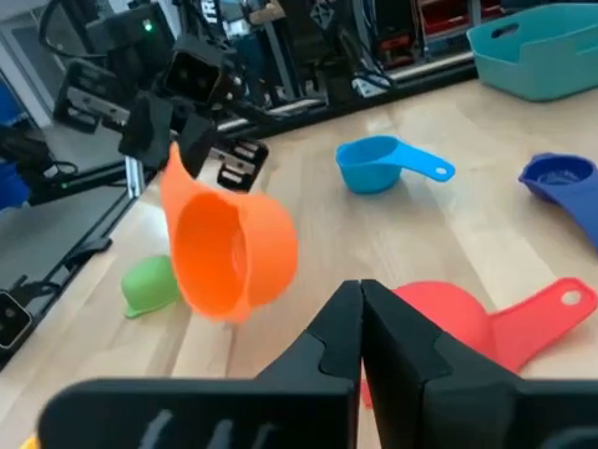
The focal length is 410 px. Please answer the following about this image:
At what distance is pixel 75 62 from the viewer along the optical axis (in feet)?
1.091

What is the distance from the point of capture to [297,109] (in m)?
0.728

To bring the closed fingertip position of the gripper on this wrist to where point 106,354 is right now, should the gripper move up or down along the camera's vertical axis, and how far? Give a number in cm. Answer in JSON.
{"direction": "down", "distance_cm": 8.8}

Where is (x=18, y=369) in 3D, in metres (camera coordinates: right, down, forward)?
(-0.244, 0.127, 0.359)

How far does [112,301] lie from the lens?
406mm

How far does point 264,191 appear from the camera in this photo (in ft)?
1.692

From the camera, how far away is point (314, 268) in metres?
0.348

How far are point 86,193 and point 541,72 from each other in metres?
0.782

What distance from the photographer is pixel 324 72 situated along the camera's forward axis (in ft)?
2.179

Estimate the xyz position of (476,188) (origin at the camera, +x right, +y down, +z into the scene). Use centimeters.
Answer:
(16.8, -3.4, 37.3)

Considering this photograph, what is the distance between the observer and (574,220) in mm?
277

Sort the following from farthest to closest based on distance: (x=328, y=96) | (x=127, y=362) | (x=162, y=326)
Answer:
(x=328, y=96), (x=162, y=326), (x=127, y=362)

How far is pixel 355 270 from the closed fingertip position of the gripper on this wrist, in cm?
22.3

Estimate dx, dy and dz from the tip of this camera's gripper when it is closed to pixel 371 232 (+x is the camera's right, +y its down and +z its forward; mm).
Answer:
(51, -12, 258)

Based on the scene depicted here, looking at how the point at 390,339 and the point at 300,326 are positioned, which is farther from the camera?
the point at 300,326

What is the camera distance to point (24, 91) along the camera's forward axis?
16.011ft

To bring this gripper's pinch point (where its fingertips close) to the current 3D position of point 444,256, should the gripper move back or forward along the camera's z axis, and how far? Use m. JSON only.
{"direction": "forward", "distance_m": 0.201}

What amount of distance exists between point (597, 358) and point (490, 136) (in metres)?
0.309

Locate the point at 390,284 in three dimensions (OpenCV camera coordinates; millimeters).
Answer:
(70, 46, 301)

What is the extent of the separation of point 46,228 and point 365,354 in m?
3.646

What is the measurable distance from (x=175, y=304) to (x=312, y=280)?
5.08 inches

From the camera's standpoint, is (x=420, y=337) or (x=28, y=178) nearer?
(x=420, y=337)

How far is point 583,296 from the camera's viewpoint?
0.719 feet

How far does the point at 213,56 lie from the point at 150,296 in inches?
8.76

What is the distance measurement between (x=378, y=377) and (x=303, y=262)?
0.919ft

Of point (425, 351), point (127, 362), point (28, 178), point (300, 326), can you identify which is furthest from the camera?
point (28, 178)

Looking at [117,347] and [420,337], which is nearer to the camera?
[420,337]
